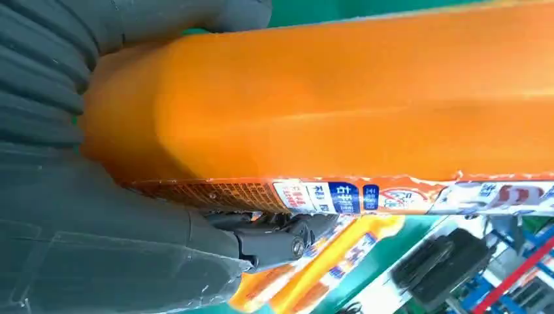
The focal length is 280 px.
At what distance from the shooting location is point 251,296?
0.319 m

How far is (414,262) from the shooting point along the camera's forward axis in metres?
0.736

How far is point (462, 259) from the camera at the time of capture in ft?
2.507

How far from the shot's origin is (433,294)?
76.2 centimetres

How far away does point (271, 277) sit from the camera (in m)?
0.324

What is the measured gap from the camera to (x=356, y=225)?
38.6 centimetres

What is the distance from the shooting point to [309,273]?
0.386 metres

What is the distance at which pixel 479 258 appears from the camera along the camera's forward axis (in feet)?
2.529

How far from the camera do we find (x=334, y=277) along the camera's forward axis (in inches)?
15.52

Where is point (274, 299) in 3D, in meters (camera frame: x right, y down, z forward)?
(-0.004, 0.193, 0.388)
